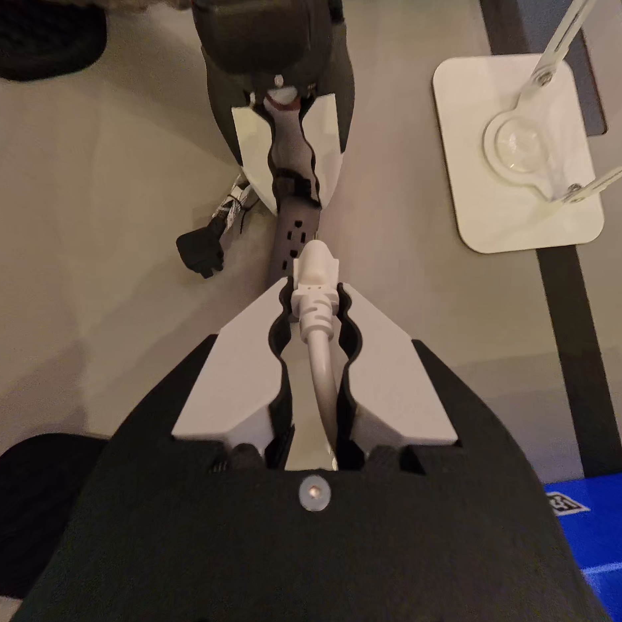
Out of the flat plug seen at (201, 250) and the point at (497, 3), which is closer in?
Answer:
The flat plug seen at (201, 250) sits closer.
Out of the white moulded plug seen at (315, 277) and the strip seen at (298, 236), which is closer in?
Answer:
The white moulded plug sits closer.
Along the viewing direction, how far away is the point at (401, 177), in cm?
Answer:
Close to 28.9 cm.
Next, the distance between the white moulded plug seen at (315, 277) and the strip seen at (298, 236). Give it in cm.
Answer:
Just about 13.3 cm.
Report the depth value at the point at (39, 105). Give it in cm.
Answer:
27.5 cm from the camera.
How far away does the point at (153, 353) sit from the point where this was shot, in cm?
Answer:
Somewhere near 25.9 cm.
